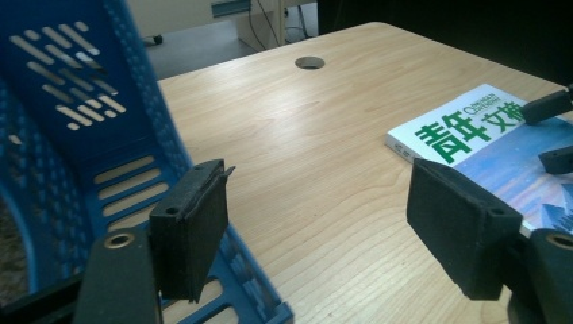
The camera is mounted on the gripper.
### Can you tell how far the rack wall at (x=81, y=135) is from the camera in centimeters? Number only.
27.1

### The magazine at (x=466, y=127) and pixel (x=111, y=43): which is further from the camera?
magazine at (x=466, y=127)

### camera to pixel (x=349, y=24) longer than camera to pixel (x=76, y=200)? (Y/N)
Y

### Depth ordering question: pixel (x=316, y=127) in front of pixel (x=554, y=199) relative to the camera? (Y/N)
N

### Given 33 centimetres, is pixel (x=373, y=273) nearer the camera than that? (Y/N)
Y

### What's the depth of pixel (x=212, y=35) in this frame in centimeters? Number only.
213.2

### Now find how far pixel (x=349, y=24) is from the magazine at (x=466, y=127). (in centimeters) Number only.
134.2

